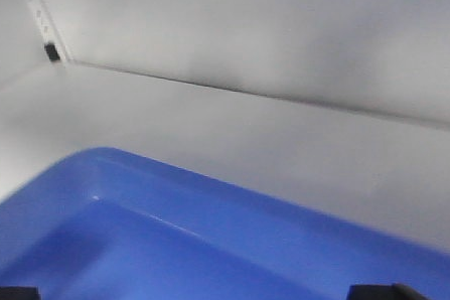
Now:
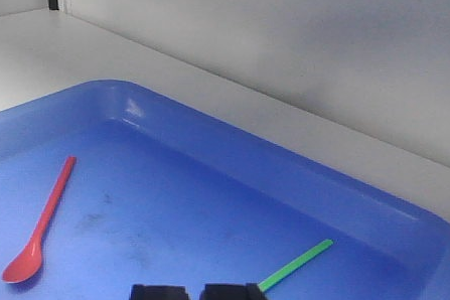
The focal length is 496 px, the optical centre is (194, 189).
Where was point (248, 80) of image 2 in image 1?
[271, 89]
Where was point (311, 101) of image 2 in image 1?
[357, 99]
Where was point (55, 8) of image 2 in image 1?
[57, 57]
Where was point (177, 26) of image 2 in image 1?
[175, 45]
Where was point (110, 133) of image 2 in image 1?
[91, 221]
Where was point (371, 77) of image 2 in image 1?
[432, 51]
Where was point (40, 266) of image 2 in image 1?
out of view
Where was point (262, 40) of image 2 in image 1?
[273, 37]
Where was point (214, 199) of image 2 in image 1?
out of view
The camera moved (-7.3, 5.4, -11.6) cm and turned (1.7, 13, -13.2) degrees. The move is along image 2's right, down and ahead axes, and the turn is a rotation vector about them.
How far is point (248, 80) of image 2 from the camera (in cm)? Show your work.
Match in image 1: (271, 89)
Lens distortion: small
With the camera's turn undone = (271, 89) rotated by (-1.7, -13, 13.2) degrees = (177, 112)
Parallax in x = 177 - 248 = -71 px
Pixels from centre = 177 - 194 = -17 px
Depth = (focal length * move right - pixels from centre * move ahead) / parallax = (496 * (-7.3) - (-17) * (-11.6)) / (-71) = (-3620.8 - 197.2) / (-71) = -3818 / (-71) = 53.8 cm
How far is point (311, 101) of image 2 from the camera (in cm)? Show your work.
Match in image 1: (357, 99)
Lens distortion: small
With the camera's turn undone = (357, 99) rotated by (-1.7, -13, 13.2) degrees = (253, 143)
Parallax in x = 253 - 311 = -58 px
Pixels from centre = 253 - 194 = 59 px
Depth = (focal length * move right - pixels from centre * move ahead) / parallax = (496 * (-7.3) - 59 * (-11.6)) / (-58) = (-3620.8 - (-684.4)) / (-58) = -2936.4 / (-58) = 50.6 cm
